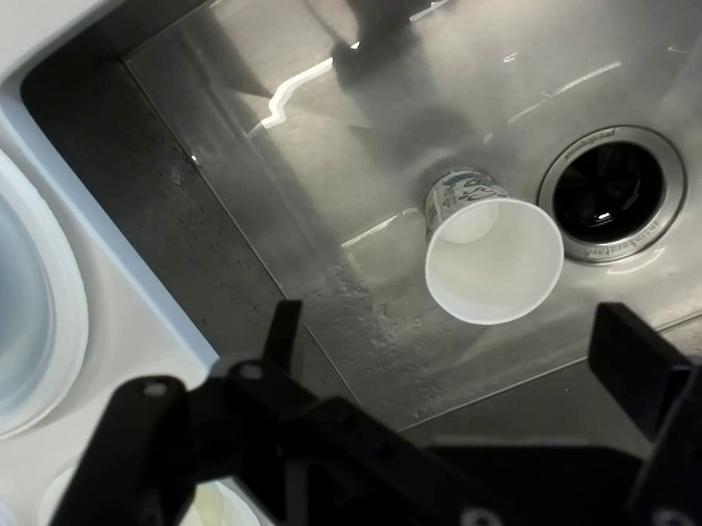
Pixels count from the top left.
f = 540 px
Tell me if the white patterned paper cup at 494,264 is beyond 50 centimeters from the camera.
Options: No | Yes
No
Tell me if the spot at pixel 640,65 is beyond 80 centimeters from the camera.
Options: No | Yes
No
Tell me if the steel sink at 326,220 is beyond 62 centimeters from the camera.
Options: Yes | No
No
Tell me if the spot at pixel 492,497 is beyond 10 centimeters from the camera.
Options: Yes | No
No
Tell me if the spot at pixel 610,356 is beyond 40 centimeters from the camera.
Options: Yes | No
No
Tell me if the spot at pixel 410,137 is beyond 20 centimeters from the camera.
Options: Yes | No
Yes
